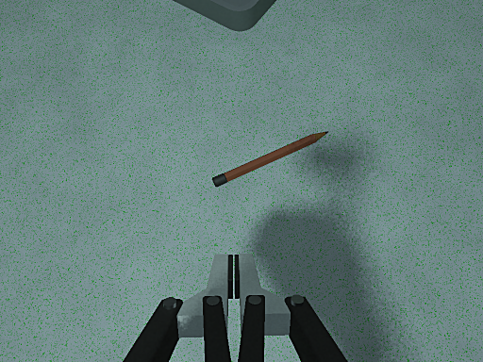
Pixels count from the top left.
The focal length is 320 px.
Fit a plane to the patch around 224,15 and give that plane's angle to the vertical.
~0 degrees.
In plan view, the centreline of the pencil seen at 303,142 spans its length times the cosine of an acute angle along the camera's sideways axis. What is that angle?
~25 degrees.
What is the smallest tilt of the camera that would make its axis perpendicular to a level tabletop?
~21 degrees.
